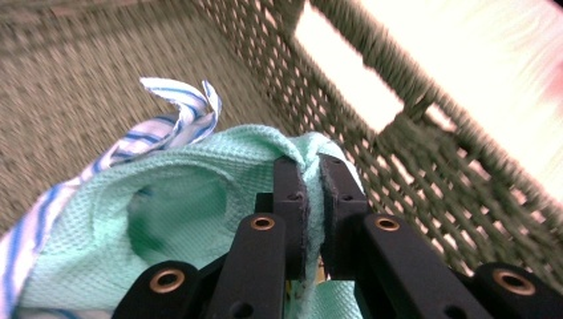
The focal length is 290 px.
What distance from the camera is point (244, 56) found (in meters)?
0.24

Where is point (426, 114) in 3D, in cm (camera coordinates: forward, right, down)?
(12.7, 6.4, -2.0)

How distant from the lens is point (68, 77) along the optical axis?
0.688 ft

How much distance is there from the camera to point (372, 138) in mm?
161

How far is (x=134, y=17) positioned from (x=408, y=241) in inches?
11.04

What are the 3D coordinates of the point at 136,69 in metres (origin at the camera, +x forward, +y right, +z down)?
(0.226, -0.115, -0.071)

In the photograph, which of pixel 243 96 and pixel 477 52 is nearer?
pixel 243 96

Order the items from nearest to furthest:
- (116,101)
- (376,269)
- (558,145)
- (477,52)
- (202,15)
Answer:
(376,269) → (116,101) → (202,15) → (558,145) → (477,52)

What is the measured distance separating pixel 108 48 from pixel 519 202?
28.0cm

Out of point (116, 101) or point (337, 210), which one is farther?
point (116, 101)

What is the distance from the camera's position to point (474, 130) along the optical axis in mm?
114

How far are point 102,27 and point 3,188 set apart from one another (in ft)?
0.47

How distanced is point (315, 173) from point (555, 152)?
1.132ft

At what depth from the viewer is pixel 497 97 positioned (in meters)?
0.32

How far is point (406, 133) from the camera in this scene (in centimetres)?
13.8

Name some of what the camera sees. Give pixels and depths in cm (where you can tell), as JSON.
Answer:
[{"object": "blue-striped white cloth", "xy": [187, 113]}, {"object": "mint-green cloth", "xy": [199, 200]}, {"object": "green basket", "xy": [425, 153], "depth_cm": 13.7}]

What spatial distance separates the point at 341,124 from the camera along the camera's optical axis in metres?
0.18

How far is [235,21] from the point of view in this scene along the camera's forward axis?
0.23 m
